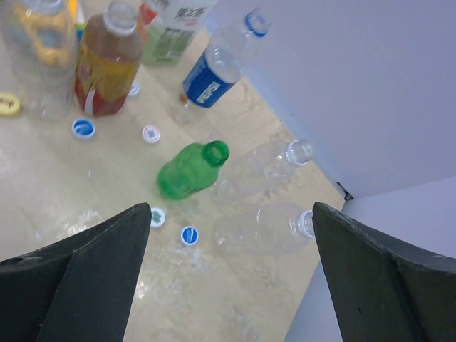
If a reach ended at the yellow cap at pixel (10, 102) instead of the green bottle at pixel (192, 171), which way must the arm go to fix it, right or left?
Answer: right
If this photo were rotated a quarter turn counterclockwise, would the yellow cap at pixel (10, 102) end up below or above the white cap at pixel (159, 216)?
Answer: below
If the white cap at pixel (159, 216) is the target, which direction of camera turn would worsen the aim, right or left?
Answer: right
